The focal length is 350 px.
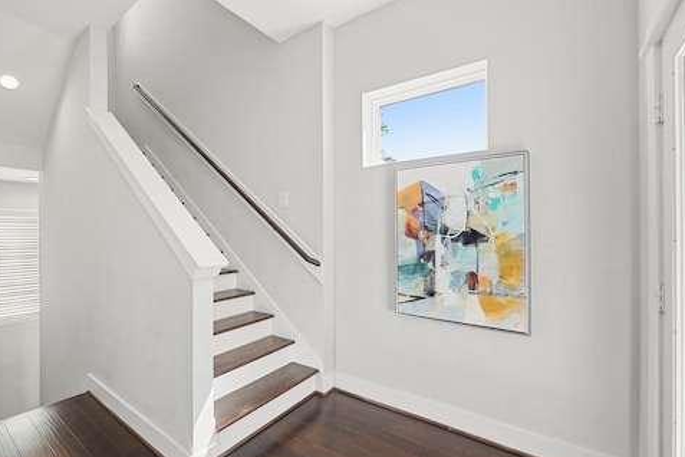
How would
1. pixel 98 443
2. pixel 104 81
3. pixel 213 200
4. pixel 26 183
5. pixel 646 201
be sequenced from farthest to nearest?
1. pixel 26 183
2. pixel 213 200
3. pixel 104 81
4. pixel 98 443
5. pixel 646 201

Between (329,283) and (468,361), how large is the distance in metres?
1.04

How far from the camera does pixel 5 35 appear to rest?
2.35 m

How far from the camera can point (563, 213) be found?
189cm

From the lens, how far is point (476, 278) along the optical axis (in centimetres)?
209

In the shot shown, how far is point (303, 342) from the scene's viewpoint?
8.77 ft

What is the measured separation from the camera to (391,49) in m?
2.41

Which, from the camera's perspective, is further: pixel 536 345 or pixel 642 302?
pixel 536 345

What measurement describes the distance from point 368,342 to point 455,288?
0.77m

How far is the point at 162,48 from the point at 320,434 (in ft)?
13.7

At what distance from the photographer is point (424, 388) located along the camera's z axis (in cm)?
231

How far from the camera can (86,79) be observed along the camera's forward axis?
2.51m

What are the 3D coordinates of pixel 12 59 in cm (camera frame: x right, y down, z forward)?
(-260, -132, 249)

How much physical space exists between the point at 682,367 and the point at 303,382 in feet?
6.36

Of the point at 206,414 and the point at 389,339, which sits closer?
the point at 206,414

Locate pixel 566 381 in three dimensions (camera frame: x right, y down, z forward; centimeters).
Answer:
(113, 78, 190)

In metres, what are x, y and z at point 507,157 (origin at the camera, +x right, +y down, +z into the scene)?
(0.88, -0.39, 1.98)

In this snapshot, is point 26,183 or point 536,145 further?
point 26,183

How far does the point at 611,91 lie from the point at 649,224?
69 centimetres

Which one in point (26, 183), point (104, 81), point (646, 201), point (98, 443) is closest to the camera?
point (646, 201)

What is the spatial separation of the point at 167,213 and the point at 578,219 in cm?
213

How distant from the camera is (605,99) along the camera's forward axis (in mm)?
1786

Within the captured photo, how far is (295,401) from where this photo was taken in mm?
2375
